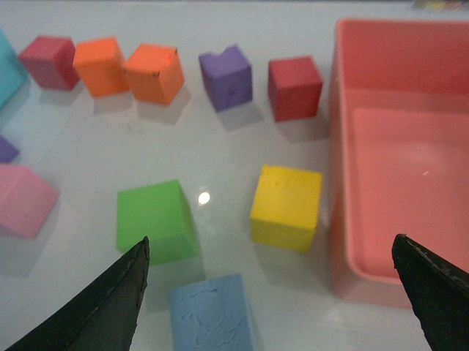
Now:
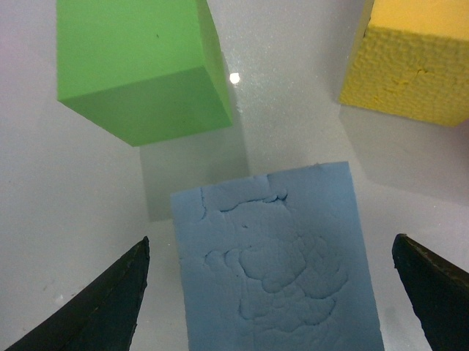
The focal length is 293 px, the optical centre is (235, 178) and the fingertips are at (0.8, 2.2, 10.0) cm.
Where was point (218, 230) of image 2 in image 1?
[188, 305]
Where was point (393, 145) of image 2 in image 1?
[280, 263]
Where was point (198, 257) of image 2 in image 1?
[179, 317]
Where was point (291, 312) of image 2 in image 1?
[217, 339]
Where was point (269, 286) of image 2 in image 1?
[209, 328]
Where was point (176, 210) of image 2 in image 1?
[170, 297]
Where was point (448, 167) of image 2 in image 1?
[306, 274]
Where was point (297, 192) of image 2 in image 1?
[221, 287]
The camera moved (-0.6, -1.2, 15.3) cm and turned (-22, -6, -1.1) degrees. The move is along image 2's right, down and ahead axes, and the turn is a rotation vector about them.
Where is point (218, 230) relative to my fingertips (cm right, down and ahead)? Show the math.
Same point in image 1: (188, 305)
Lens distortion: small
Corrected for the turn = (188, 305) rotated by (22, 6, 1.1) degrees = (221, 184)
Parallax in y = 184 - 230 = -46 px
Pixels from centre = 184 - 178 = 6 px
Depth = (focal length * move down - pixels from centre * move ahead) / parallax = (293 * (-1.2) - 6 * 15.3) / (-46) = (-351.6 - 91.8) / (-46) = -443.4 / (-46) = 9.6 cm
Right of the camera = (x - centre x) * depth / focal length = (218 - 235) * 9.6 / 293 = -0.6 cm
Down from the camera = (y - centre y) * depth / focal length = (230 - 178) * 9.6 / 293 = 1.7 cm
From the fingertips = (right, down, depth) - fingertips = (-0.6, 1.7, 9.6) - (0.8, 2.2, 10.0) = (-1.4, -0.5, -0.4) cm
Would the fingertips close on that exact spot? yes
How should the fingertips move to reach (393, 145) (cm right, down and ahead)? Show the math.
Same point in image 1: (280, 263)
Lens distortion: small
Corrected for the turn = (280, 263) rotated by (22, 6, 1.1) degrees = (310, 150)
Parallax in x = 310 - 393 = -83 px
Pixels from centre = 310 - 235 = 75 px
Depth = (focal length * move right - pixels from centre * move ahead) / parallax = (293 * (-0.6) - 75 * 15.3) / (-83) = (-175.8 - 1147.5) / (-83) = -1323.3 / (-83) = 15.9 cm
Right of the camera = (x - centre x) * depth / focal length = (393 - 235) * 15.9 / 293 = 8.6 cm
Down from the camera = (y - centre y) * depth / focal length = (145 - 178) * 15.9 / 293 = -1.8 cm
From the fingertips = (right, down, depth) - fingertips = (8.6, -1.8, 15.9) - (0.8, 2.2, 10.0) = (7.8, -4.0, 5.9) cm
Would the fingertips close on that exact spot? no
